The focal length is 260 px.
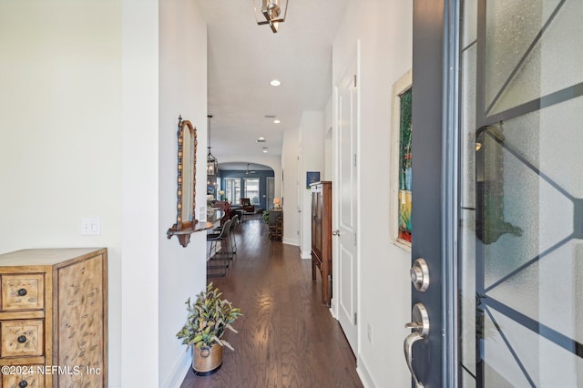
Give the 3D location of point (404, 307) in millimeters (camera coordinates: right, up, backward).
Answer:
(567, -567, -1276)

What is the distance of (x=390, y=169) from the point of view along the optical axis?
4.72 feet

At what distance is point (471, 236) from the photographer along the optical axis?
0.61 m

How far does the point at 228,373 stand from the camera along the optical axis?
193cm

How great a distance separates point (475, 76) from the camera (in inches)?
23.8

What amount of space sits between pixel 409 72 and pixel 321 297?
2.88m

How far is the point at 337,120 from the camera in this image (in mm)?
2695

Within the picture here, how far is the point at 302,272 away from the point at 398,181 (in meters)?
3.39

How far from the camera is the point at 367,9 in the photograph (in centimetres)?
180

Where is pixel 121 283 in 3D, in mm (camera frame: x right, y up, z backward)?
(-1050, -555, -1578)

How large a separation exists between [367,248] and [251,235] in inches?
271

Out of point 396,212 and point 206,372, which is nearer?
point 396,212

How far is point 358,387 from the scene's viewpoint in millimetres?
1779

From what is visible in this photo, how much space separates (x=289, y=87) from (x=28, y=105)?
10.6 ft

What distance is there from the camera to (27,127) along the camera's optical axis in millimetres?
1634

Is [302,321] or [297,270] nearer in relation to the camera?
[302,321]

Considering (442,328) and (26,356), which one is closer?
(442,328)

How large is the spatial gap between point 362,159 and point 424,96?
1254mm

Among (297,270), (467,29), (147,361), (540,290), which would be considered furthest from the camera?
(297,270)

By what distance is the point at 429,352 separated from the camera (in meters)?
0.65

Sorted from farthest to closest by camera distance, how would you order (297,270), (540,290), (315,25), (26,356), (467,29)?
(297,270) → (315,25) → (26,356) → (467,29) → (540,290)

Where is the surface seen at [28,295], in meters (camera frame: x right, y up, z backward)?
(-1.31, -0.51, -1.27)

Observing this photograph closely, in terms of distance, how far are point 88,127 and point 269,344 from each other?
218cm
